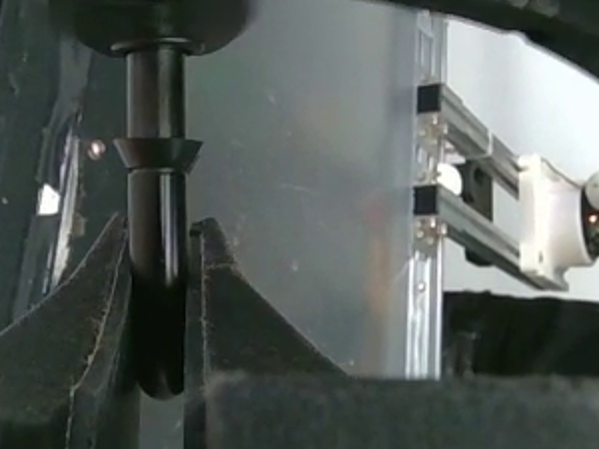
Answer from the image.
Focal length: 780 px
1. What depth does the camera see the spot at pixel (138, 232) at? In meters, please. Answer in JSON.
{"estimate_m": 0.108}
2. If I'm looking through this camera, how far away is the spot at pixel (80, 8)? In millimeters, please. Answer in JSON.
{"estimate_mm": 103}
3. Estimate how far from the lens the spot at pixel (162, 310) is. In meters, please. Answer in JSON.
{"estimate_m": 0.098}
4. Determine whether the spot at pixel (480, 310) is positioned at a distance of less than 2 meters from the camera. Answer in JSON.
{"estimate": true}
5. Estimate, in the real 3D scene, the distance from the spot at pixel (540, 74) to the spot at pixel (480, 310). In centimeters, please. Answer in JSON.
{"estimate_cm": 139.7}
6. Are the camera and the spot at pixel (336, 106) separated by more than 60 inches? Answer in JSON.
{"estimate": false}
